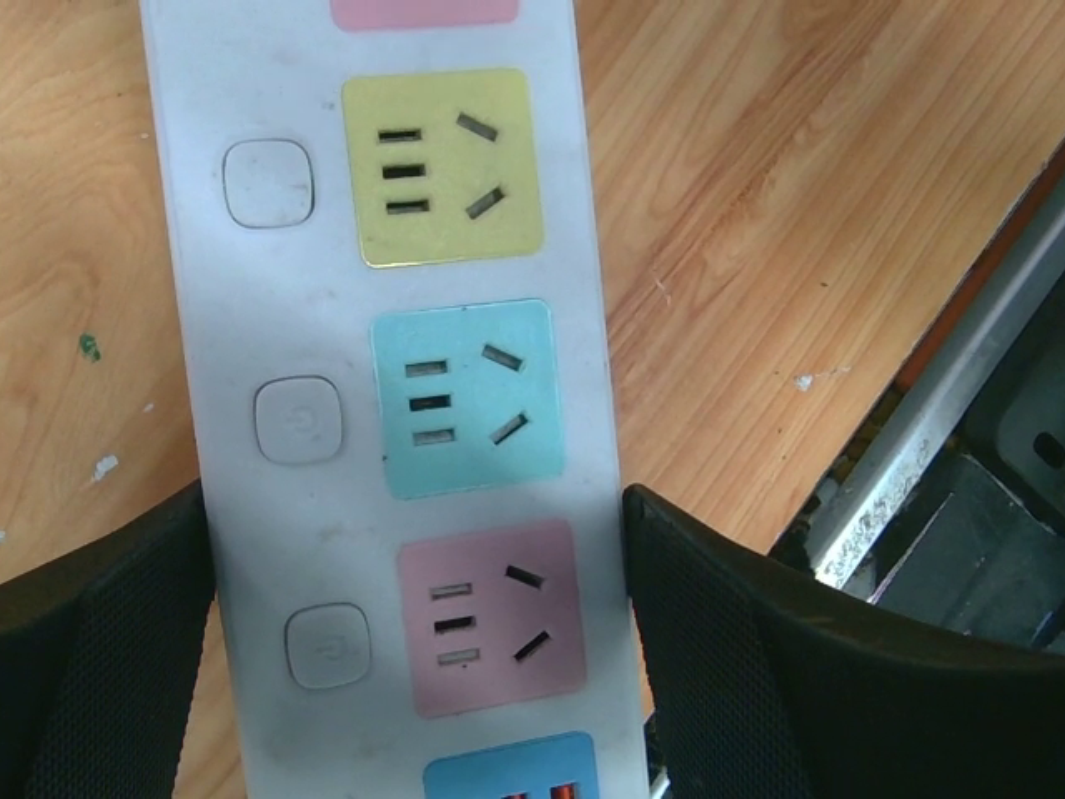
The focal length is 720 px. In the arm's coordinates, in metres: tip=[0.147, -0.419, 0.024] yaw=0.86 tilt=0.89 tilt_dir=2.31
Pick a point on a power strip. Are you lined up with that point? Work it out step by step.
Power strip: at (375, 145)
Where the gripper would land if lowered vertically: (426, 496)
Gap right in the picture ≈ -0.013 m
Gap up in the picture ≈ 0.064 m
Picture right, in the arm's axes = (cos(yaw), sin(yaw)) = (cos(0.86), sin(0.86)) = (0.652, 0.758)
Picture up, in the arm's axes = (-sin(yaw), cos(yaw)) = (-0.758, 0.652)
Move = gap right × picture right + gap up × picture up = -0.013 × (0.652, 0.758) + 0.064 × (-0.758, 0.652) = (-0.057, 0.032) m
New position = tip + move = (0.147, -0.419) + (-0.057, 0.032) = (0.090, -0.387) m
Distance to move = √((-0.057)² + 0.032²) = 0.065 m
Lined up (within 0.02 m)? 0.065 ≥ 0.02, so no
